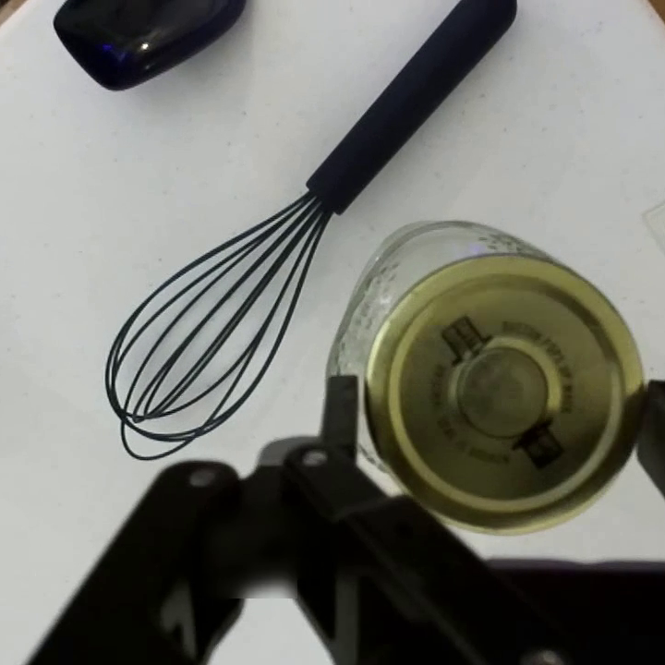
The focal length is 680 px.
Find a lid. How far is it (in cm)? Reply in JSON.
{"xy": [504, 366], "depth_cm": 15.4}
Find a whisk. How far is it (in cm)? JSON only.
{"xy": [200, 335], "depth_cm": 33.9}
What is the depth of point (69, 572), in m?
0.36
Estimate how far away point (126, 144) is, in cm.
32.5
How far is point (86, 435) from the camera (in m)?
0.35
